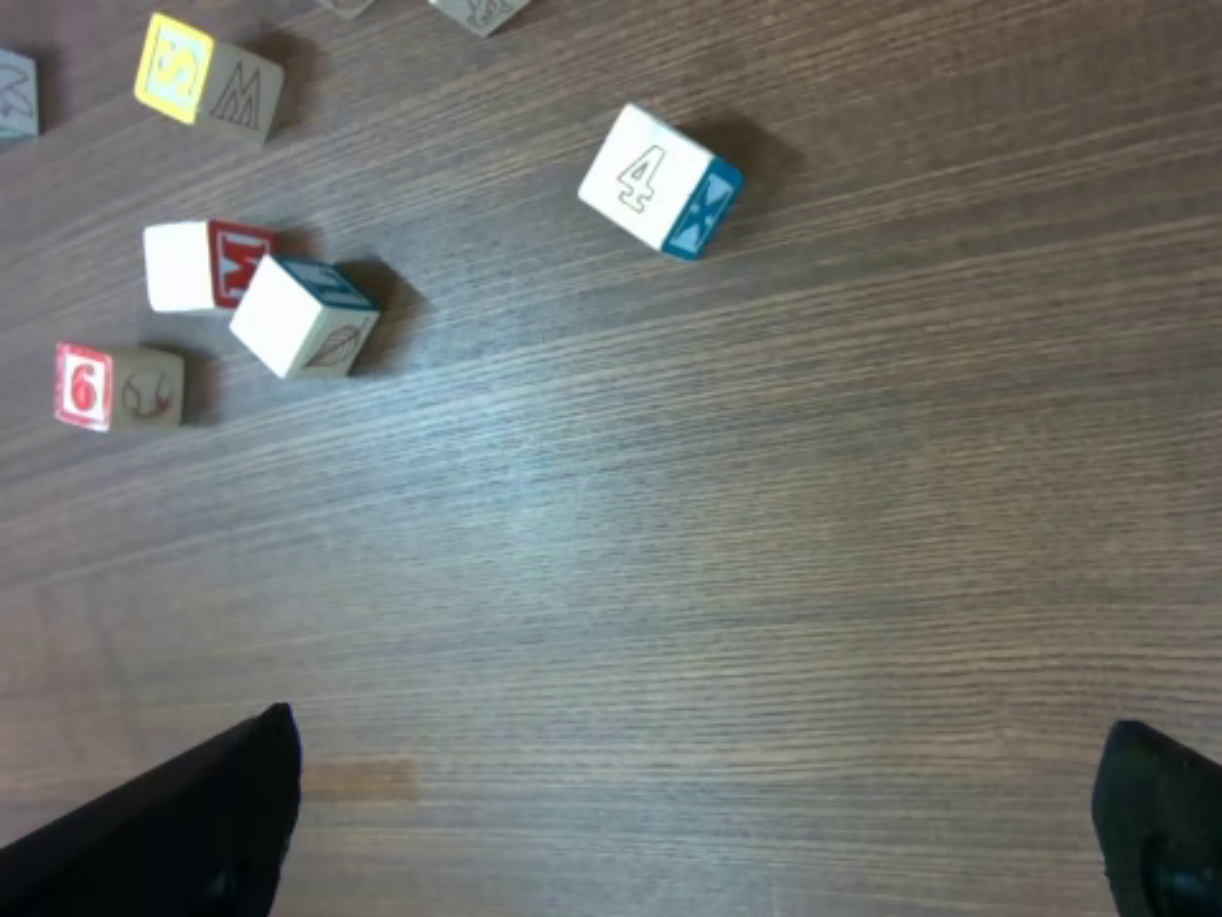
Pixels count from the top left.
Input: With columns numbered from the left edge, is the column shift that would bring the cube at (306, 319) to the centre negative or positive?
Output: positive
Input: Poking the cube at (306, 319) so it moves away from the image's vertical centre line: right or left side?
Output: right
